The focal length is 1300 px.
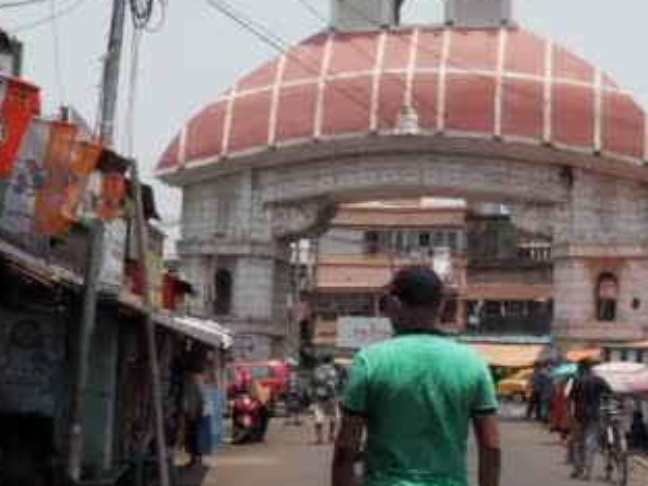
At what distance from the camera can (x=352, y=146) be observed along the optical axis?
4822cm

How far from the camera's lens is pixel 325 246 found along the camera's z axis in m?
73.3

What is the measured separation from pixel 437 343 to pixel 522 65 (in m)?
45.3

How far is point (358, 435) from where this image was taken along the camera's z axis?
16.7ft

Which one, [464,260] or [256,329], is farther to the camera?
[464,260]

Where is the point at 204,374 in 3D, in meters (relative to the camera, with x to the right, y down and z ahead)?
(-2.26, 2.50, 25.03)

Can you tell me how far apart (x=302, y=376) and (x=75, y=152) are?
38.6m

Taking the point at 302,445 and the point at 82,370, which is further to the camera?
the point at 302,445

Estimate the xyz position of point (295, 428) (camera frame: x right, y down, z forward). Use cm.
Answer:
(-76, 512, 3620)

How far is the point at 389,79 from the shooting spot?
4857 centimetres

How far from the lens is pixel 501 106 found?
155ft

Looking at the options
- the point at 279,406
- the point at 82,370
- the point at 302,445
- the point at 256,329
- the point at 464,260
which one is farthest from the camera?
the point at 464,260

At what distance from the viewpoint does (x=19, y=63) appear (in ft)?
43.8

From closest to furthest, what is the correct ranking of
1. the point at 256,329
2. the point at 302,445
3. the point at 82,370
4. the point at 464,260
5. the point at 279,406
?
1. the point at 82,370
2. the point at 302,445
3. the point at 279,406
4. the point at 256,329
5. the point at 464,260

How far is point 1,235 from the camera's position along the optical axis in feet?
39.0

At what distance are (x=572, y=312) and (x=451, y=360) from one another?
147 ft

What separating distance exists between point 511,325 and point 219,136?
2112 centimetres

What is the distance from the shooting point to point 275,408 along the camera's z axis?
42.4 metres

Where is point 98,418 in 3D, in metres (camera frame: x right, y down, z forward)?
(-2.96, 2.31, 17.46)

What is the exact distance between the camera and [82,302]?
1412cm

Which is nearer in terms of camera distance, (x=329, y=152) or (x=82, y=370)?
(x=82, y=370)

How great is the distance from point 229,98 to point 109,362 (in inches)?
1381

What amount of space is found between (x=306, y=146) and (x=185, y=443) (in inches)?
1127
